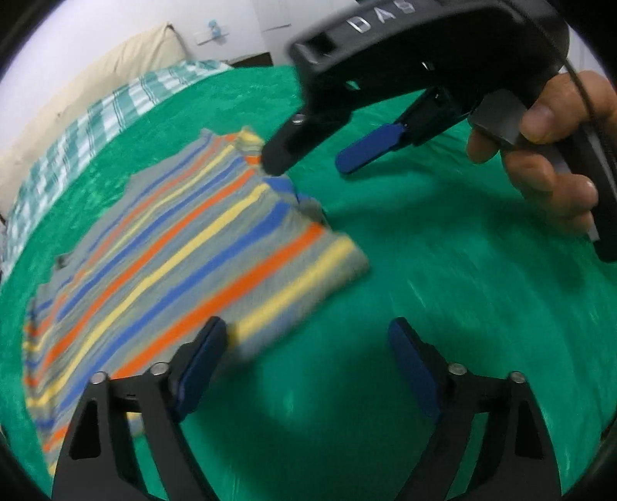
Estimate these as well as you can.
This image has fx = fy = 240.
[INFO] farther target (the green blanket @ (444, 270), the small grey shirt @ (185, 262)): the small grey shirt
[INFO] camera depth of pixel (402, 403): 0.09 m
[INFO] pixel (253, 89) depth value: 0.38 m
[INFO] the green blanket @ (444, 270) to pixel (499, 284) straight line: 0.04 m
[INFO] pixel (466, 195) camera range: 0.15 m
